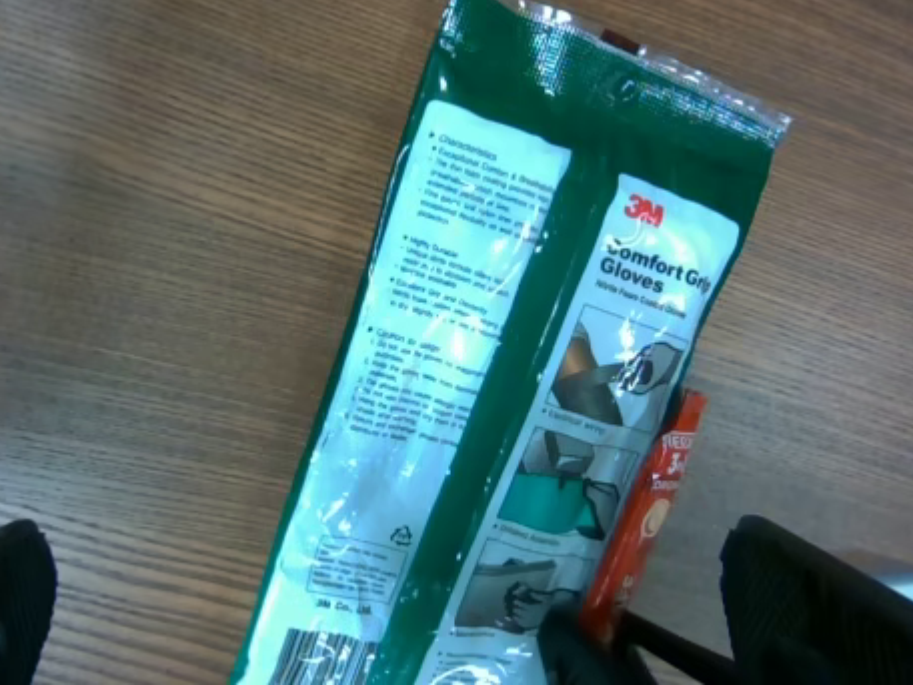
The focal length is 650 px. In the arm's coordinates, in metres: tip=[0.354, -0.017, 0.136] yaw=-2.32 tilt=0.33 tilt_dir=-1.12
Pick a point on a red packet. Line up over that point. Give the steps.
Red packet: pixel (659, 477)
Going straight down, the gripper lands at: (340, 364)
Offset right in the picture ~ 0.121 m
Offset up in the picture ~ -0.045 m
Picture right, in the arm's axes = (cos(yaw), sin(yaw)) = (cos(-2.32), sin(-2.32)) = (-0.681, -0.732)
Picture up, in the arm's axes = (-sin(yaw), cos(yaw)) = (0.732, -0.681)
Move = offset right * picture right + offset up * picture up = 0.121 * (-0.681, -0.732) + (-0.045) * (0.732, -0.681) = (-0.115, -0.058) m
Target = tip + move = (0.354, -0.017) + (-0.115, -0.058) = (0.239, -0.075) m
Length of the move = sqrt((-0.115)**2 + (-0.058)**2) = 0.129 m
Lined up before the move (within 0.02 m)? 0.129 >= 0.02, so no
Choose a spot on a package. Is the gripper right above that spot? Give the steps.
Package: pixel (579, 175)
Going straight down, the gripper lands at: (340, 364)
Offset right in the picture ~ 0.082 m
Offset up in the picture ~ 0.066 m
Picture right, in the arm's axes = (cos(yaw), sin(yaw)) = (cos(-2.32), sin(-2.32)) = (-0.681, -0.732)
Picture up, in the arm's axes = (-sin(yaw), cos(yaw)) = (0.732, -0.681)
Move = offset right * picture right + offset up * picture up = 0.082 * (-0.681, -0.732) + 0.066 * (0.732, -0.681) = (-0.008, -0.105) m
Target = tip + move = (0.354, -0.017) + (-0.008, -0.105) = (0.346, -0.122) m
Length of the move = sqrt((-0.008)**2 + (-0.105)**2) = 0.105 m
Lined up (within 0.02 m)? 0.105 >= 0.02, so no
